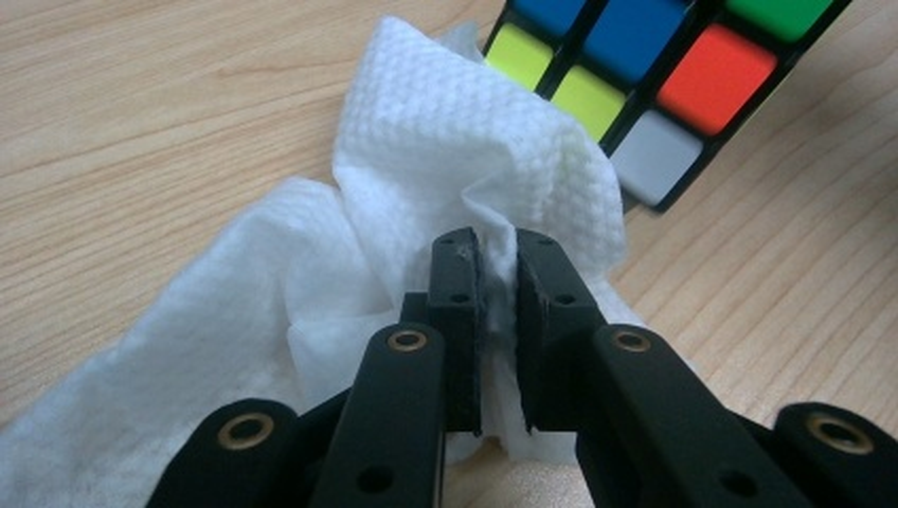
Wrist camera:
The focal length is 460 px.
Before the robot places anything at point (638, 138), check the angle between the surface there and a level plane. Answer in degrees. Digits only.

63

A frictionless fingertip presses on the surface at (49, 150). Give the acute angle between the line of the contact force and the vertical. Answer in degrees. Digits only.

0

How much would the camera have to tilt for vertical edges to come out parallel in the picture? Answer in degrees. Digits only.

60

